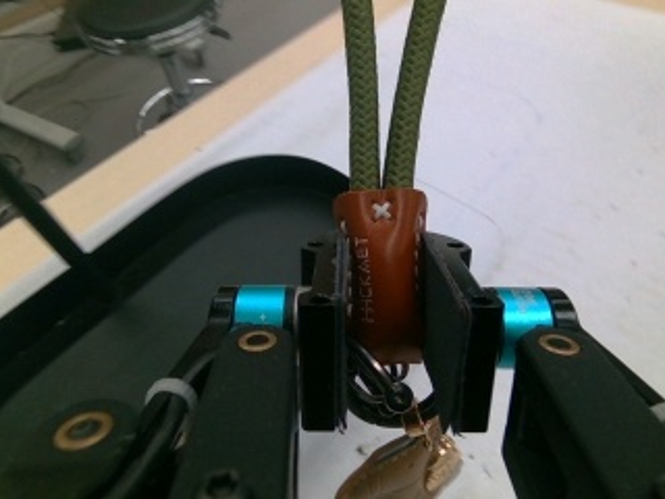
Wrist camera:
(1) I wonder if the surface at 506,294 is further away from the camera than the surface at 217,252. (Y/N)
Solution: N
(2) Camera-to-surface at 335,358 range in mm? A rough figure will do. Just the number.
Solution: 75
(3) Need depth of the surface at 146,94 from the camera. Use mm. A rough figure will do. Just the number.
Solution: 1650
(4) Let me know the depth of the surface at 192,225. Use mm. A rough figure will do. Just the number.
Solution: 313
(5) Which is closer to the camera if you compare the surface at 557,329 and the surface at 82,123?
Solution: surface at 557,329
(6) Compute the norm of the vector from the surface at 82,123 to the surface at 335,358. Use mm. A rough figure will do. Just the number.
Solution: 1802
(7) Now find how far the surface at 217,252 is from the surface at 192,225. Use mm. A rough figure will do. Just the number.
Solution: 30
